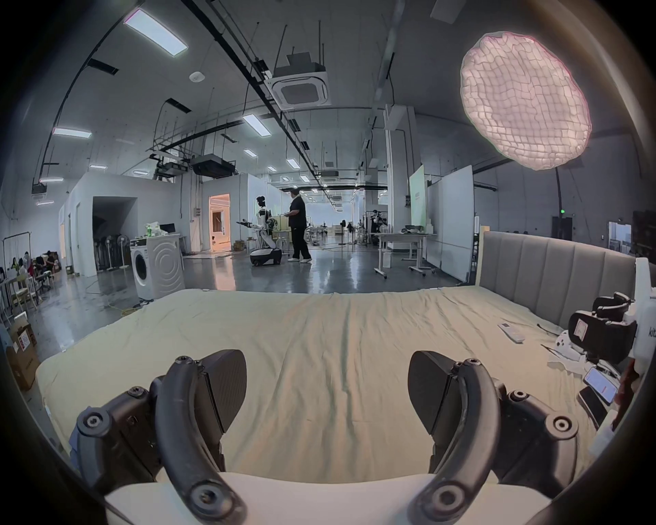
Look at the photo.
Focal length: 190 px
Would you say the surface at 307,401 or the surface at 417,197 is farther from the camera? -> the surface at 417,197
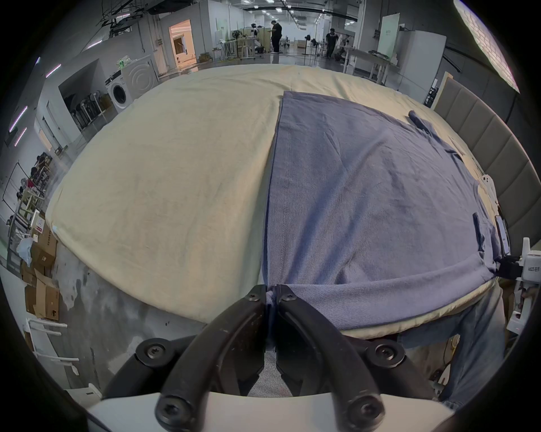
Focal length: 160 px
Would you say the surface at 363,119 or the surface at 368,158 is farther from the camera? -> the surface at 363,119
